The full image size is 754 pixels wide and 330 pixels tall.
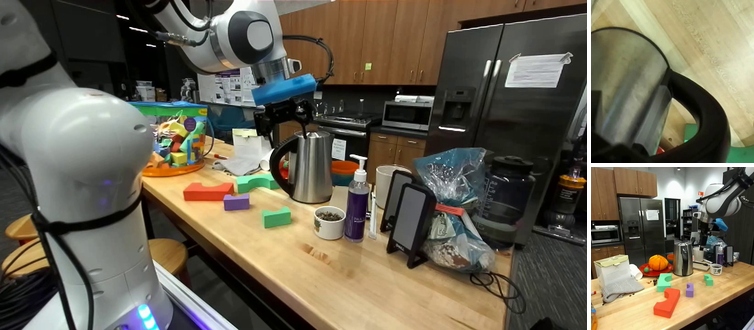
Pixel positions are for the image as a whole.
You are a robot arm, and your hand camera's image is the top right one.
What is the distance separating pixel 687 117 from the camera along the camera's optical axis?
43.8 centimetres

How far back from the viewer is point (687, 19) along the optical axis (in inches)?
14.04

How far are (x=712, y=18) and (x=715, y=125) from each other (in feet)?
0.478

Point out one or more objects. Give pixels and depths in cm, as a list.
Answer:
- electric kettle [612,76]: 29.3 cm

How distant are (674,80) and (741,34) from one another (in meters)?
0.099

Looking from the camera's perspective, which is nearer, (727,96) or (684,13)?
(684,13)

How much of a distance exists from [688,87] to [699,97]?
0.084 feet

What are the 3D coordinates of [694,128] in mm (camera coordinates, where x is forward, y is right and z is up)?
(434, 31, -70)

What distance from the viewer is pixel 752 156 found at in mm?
430

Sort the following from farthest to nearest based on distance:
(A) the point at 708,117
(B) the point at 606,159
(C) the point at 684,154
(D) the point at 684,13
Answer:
(D) the point at 684,13 → (A) the point at 708,117 → (C) the point at 684,154 → (B) the point at 606,159

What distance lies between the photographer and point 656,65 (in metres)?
0.351

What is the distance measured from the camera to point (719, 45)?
1.215 ft

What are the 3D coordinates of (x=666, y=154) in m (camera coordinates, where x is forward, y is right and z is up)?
(0.233, -0.005, -0.059)

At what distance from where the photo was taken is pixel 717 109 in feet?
0.952

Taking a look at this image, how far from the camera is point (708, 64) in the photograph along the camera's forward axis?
38.5 centimetres

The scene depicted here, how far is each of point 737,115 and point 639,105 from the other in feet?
0.606

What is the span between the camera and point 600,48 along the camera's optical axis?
32.8cm

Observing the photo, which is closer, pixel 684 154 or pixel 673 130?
pixel 684 154
